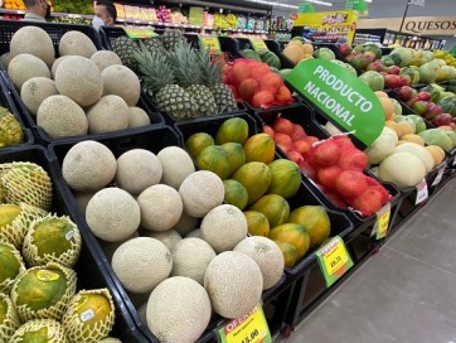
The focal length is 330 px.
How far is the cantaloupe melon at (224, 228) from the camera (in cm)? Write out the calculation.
Endpoints: (208, 243), (241, 210)
Actual span: about 15.3 cm
Span in pixels = sqrt((241 - 208)^2 + (243 - 210)^2) = 47 px
Distance from the camera = focal length * actual span / span in pixels = 330 * 15.3 / 47 = 107.4 cm
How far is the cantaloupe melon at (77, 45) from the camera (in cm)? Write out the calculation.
Endpoints: (58, 48), (96, 48)
Actual span: about 18.1 cm
Span in pixels = 96 - 58 = 38 px
Distance from the camera = focal length * actual span / span in pixels = 330 * 18.1 / 38 = 157.2 cm
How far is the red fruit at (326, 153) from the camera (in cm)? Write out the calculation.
Endpoints: (308, 153), (340, 153)
Actual span: about 16.2 cm
Span in pixels = 340 - 308 = 32 px
Distance from the camera = focal length * actual span / span in pixels = 330 * 16.2 / 32 = 167.1 cm
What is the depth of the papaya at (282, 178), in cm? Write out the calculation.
Endpoints: (285, 159), (285, 198)
Actual span: about 17.4 cm
Span in pixels = 198 - 159 = 39 px
Distance from the camera = focal length * actual span / span in pixels = 330 * 17.4 / 39 = 147.2 cm
